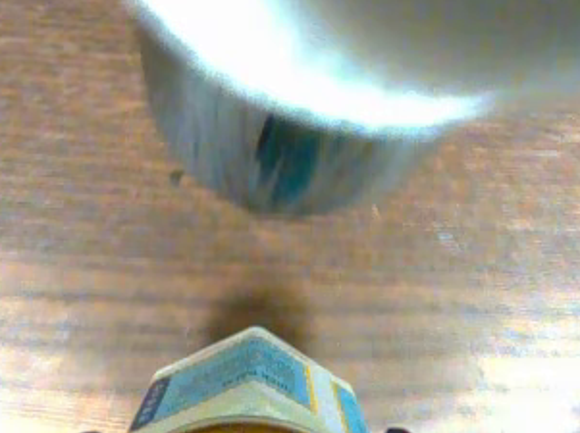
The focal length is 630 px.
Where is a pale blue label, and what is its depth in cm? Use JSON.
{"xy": [251, 360], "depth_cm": 10.6}
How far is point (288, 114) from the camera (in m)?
0.121
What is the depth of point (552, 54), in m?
0.116
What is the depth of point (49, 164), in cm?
12.6
